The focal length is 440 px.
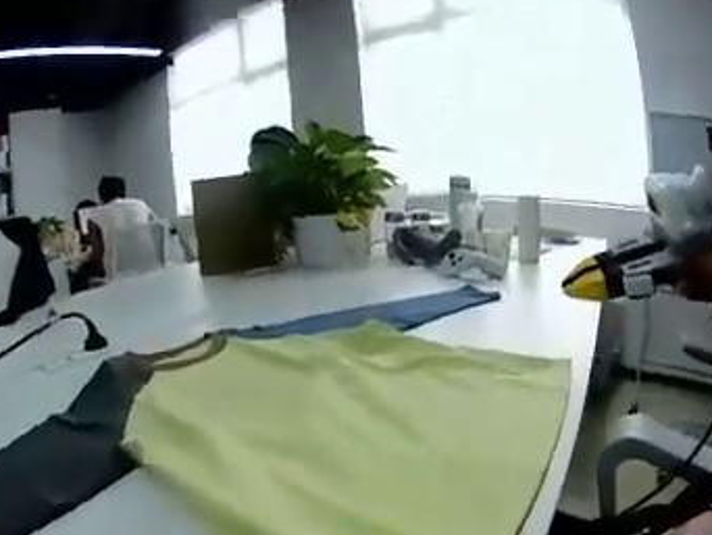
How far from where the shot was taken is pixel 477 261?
895 mm

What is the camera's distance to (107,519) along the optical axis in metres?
0.207

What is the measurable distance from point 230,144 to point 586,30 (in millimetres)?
2979

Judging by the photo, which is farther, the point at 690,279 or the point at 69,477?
the point at 690,279

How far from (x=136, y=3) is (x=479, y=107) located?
2846 millimetres

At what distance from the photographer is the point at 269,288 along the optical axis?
34.63 inches

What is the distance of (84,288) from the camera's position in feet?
9.094

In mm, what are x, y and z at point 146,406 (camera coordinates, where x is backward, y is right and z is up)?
(-346, -188, -120)

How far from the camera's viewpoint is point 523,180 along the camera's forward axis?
2.368m

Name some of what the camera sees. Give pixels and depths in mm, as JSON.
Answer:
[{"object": "potted plant", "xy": [323, 188], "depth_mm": 1047}]

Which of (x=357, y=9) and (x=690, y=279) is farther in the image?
(x=357, y=9)

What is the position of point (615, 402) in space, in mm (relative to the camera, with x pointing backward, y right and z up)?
(-1741, 1245, -575)

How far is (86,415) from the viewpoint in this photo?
0.331 metres

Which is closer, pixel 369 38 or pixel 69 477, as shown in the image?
pixel 69 477

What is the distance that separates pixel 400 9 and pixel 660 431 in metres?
2.901

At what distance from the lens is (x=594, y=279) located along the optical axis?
40.4cm

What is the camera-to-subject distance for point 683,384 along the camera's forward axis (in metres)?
1.810

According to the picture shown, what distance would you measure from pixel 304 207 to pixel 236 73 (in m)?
3.077
